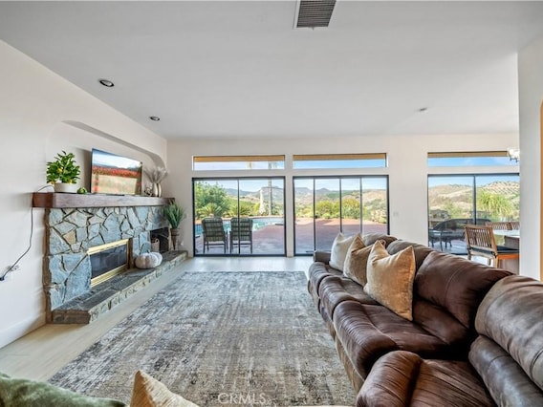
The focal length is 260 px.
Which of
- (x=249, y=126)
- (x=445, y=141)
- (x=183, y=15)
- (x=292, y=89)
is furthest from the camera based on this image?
(x=445, y=141)

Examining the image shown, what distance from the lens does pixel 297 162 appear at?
20.7 feet

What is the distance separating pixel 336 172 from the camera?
621 cm

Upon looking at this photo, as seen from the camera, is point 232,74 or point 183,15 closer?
point 183,15

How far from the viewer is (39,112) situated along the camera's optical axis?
9.31 feet

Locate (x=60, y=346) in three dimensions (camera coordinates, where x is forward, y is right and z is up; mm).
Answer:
(2438, -1990, -1349)

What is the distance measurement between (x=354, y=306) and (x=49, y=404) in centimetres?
197

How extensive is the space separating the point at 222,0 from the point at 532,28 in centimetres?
274

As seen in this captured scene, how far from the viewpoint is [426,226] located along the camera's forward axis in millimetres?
6179

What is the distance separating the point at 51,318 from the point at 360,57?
14.6 ft

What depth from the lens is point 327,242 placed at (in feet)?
21.0

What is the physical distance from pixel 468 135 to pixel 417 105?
2963mm

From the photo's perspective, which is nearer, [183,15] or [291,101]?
[183,15]

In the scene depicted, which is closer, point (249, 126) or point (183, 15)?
point (183, 15)

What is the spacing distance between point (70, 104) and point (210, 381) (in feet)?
11.6

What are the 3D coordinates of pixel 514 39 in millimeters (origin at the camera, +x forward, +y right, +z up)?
(2532, 2327, 1568)

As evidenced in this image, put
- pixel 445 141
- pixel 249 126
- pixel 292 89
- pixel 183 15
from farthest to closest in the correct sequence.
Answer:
pixel 445 141, pixel 249 126, pixel 292 89, pixel 183 15

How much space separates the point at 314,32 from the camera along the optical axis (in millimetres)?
2337

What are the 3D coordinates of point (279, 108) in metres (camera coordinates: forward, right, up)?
(4.19, 0.13, 1.53)

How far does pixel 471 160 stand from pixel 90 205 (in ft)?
25.2

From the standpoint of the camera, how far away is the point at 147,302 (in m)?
3.43

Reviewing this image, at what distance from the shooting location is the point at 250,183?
20.9 ft

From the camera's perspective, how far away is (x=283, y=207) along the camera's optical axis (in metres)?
6.34
